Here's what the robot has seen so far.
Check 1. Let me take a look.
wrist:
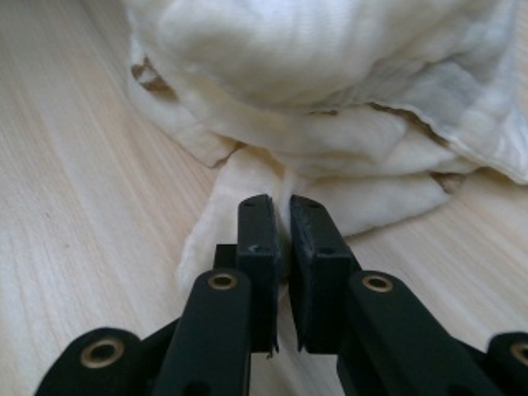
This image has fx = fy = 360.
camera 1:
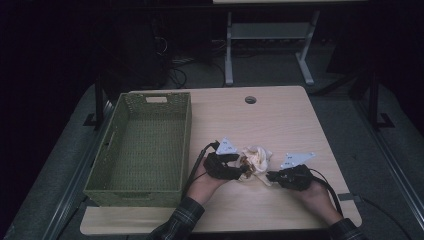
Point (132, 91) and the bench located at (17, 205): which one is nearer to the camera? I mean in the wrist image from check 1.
bench located at (17, 205)

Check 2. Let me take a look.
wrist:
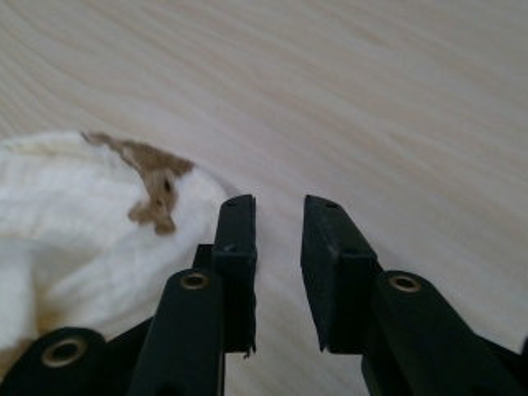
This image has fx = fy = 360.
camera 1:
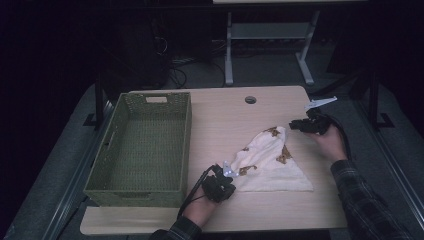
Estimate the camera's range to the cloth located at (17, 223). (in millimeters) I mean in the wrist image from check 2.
152

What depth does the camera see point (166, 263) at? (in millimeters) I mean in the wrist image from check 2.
133

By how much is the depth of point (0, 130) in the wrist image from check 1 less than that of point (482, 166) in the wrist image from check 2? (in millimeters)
30

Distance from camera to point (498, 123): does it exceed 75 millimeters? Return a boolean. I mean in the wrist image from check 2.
true

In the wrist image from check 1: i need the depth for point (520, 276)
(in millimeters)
119

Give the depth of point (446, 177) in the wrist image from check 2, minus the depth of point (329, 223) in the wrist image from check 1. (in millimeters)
82

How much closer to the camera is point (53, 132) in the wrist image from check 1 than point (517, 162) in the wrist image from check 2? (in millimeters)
30

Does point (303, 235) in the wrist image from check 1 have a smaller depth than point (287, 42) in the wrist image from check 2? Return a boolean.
true

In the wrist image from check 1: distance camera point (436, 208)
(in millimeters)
120

